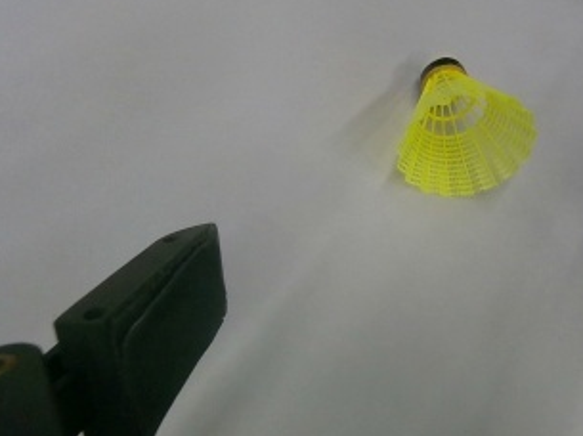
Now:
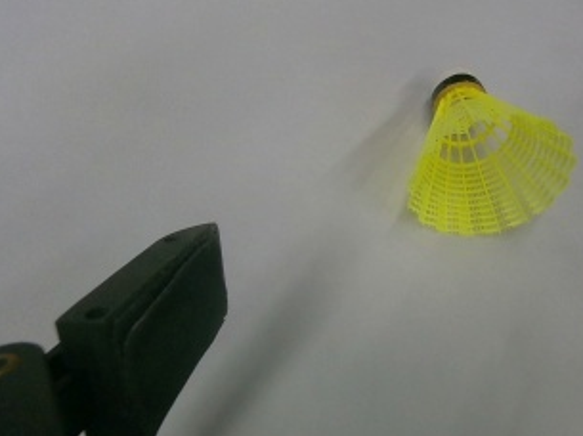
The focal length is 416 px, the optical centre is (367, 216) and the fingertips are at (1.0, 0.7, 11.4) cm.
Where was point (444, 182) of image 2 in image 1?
[428, 151]
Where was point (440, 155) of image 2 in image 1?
[426, 128]
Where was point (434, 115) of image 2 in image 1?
[422, 92]
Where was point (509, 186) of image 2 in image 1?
[482, 156]
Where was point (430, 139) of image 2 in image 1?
[418, 113]
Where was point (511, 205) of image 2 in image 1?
[483, 172]
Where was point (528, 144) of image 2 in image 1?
[500, 120]
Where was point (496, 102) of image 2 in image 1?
[475, 84]
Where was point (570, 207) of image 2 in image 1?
[535, 178]
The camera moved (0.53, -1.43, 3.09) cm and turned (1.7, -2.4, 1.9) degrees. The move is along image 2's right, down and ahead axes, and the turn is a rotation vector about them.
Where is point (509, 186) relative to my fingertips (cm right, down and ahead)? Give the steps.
Same point in image 1: (482, 156)
Lens distortion: small
Without the rotation = (482, 156) rotated by (-1.7, 2.4, -1.9) degrees = (499, 164)
Parallax in y = 164 − 186 = -22 px
Pixels from centre = 164 − 216 = -52 px
Depth = (focal length × move down − pixels from centre × move ahead) / parallax = (416 × (-1.43) − (-52) × 3.09) / (-22) = (-594.88 − (-160.68)) / (-22) = -434.2 / (-22) = 19.7 cm
Right of the camera = (x − centre x) × depth / focal length = (509 − 367) × 19.7 / 416 = 6.7 cm
Down from the camera = (y − centre y) × depth / focal length = (186 − 216) × 19.7 / 416 = -1.4 cm
From the fingertips = (right, down, depth) − fingertips = (6.7, -1.4, 19.7) − (1.0, 0.7, 11.4) = (5.7, -2.1, 8.3) cm
Between the fingers? no
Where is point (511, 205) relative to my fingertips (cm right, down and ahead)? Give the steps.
Same point in image 1: (483, 172)
Lens distortion: small
Without the rotation = (483, 172) rotated by (-1.7, 2.4, -1.9) degrees = (500, 180)
Parallax in y = 180 − 205 = -25 px
Pixels from centre = 180 − 216 = -36 px
Depth = (focal length × move down − pixels from centre × move ahead) / parallax = (416 × (-1.43) − (-36) × 3.09) / (-25) = (-594.88 − (-111.24)) / (-25) = -483.64 / (-25) = 19.3 cm
Right of the camera = (x − centre x) × depth / focal length = (511 − 367) × 19.3 / 416 = 6.7 cm
Down from the camera = (y − centre y) × depth / focal length = (205 − 216) × 19.3 / 416 = -0.5 cm
From the fingertips = (right, down, depth) − fingertips = (6.7, -0.5, 19.3) − (1.0, 0.7, 11.4) = (5.7, -1.2, 7.9) cm
Between the fingers? no
